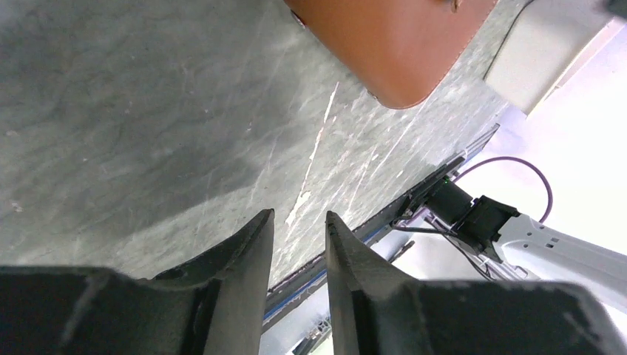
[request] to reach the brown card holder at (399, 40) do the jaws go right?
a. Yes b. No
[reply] a
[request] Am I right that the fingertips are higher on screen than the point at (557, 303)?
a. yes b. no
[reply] a
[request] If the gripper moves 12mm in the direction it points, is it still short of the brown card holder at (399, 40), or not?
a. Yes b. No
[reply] a
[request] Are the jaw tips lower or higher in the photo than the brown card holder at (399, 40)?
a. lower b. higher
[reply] a
